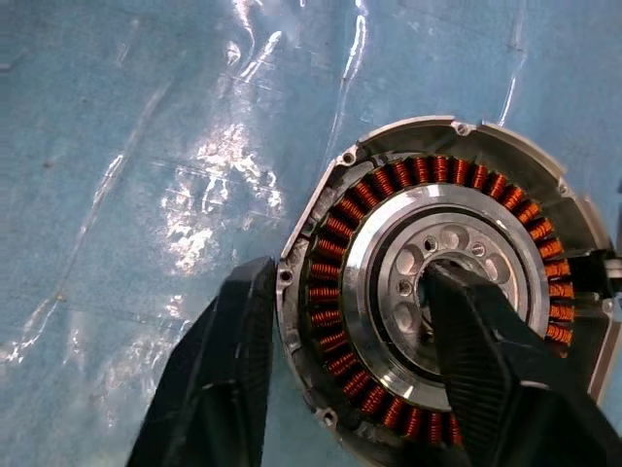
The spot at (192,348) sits 0.067 m from the camera.
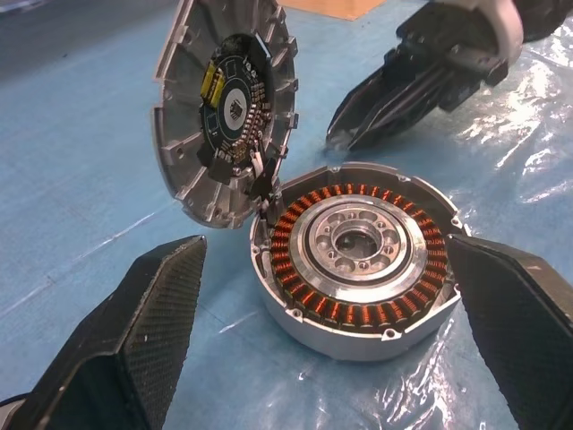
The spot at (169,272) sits 0.078 m from the camera.
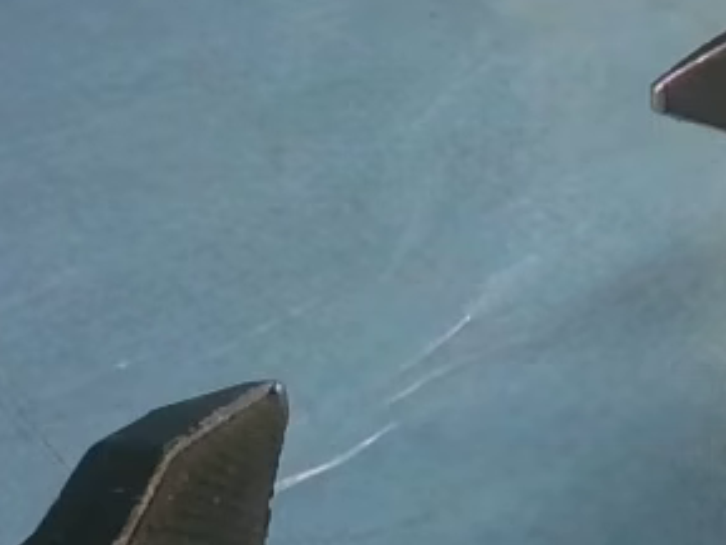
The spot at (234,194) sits 0.245 m from the camera.
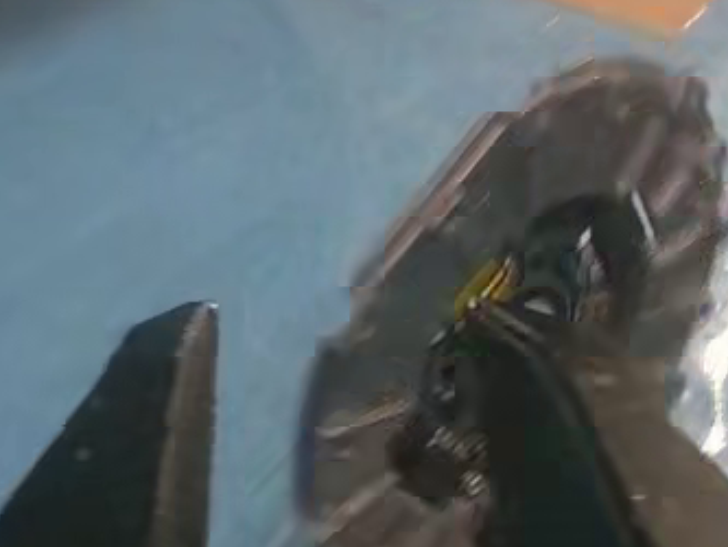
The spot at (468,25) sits 0.367 m from the camera.
